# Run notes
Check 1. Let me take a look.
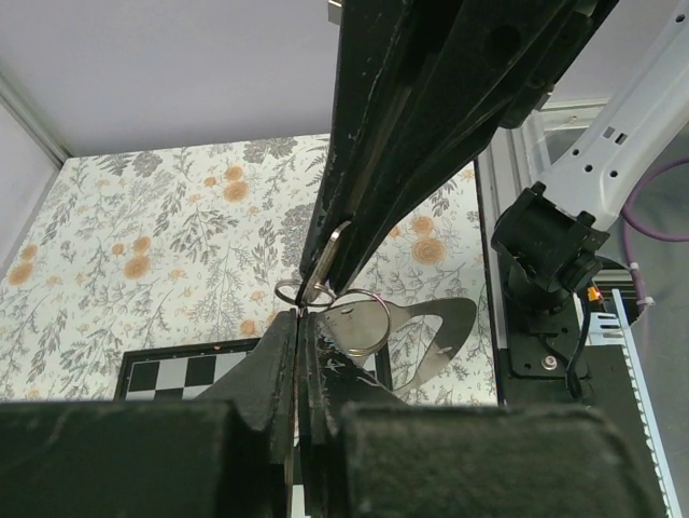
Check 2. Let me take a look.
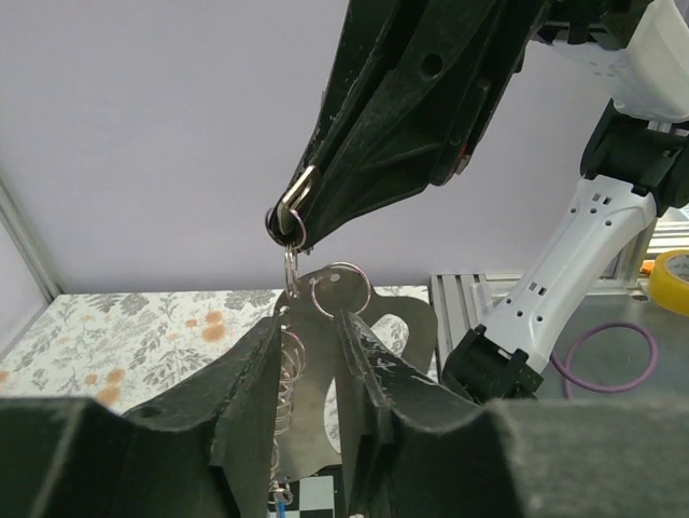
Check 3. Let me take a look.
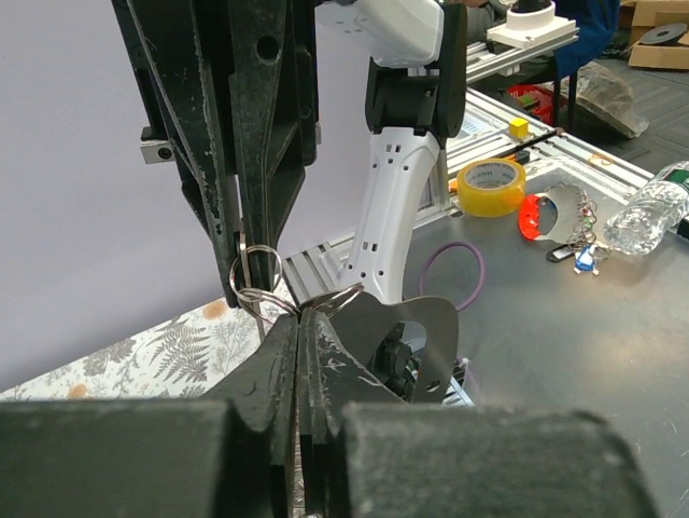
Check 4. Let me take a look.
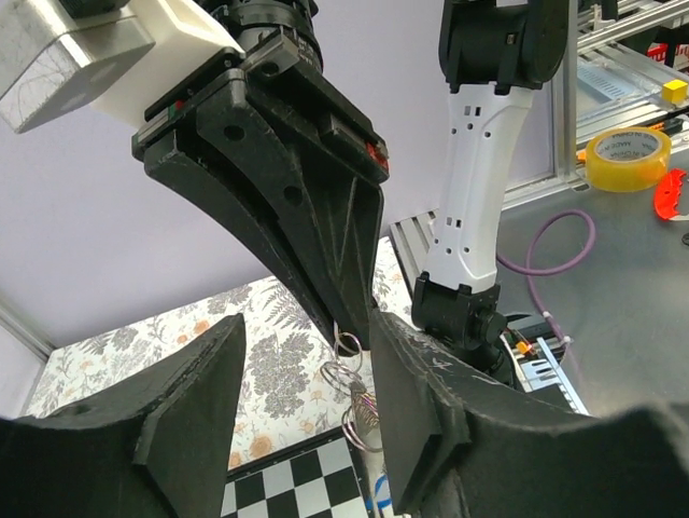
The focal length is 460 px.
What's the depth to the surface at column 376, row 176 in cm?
22.2 centimeters.
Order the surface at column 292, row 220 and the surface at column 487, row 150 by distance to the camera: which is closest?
The surface at column 292, row 220.
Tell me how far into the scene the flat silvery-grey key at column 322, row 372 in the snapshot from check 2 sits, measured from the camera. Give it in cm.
18.1 centimeters.
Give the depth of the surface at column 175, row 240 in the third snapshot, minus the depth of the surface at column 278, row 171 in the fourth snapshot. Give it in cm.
52.5 centimeters.
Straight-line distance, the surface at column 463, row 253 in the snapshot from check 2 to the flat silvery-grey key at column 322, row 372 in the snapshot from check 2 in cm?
64.0 centimeters.
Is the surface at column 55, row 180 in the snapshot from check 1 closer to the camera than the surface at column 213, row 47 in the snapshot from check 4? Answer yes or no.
No.
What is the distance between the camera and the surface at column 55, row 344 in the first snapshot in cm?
58.6 centimeters.
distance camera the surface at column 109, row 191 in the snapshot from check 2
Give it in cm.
75.1 centimeters.
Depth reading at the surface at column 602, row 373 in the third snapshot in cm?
53.0 centimeters.
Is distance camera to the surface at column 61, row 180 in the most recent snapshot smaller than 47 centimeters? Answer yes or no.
No.
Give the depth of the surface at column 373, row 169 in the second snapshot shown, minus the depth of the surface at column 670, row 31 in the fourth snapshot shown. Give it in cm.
-109.1 centimeters.
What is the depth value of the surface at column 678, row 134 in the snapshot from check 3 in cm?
218.8 centimeters.
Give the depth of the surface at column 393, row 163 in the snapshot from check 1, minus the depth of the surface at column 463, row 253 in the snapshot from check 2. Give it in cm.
-66.7 centimeters.
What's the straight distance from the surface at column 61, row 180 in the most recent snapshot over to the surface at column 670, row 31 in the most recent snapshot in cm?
149.6 centimeters.
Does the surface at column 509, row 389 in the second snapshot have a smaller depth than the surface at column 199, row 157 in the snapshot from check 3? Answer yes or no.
No.
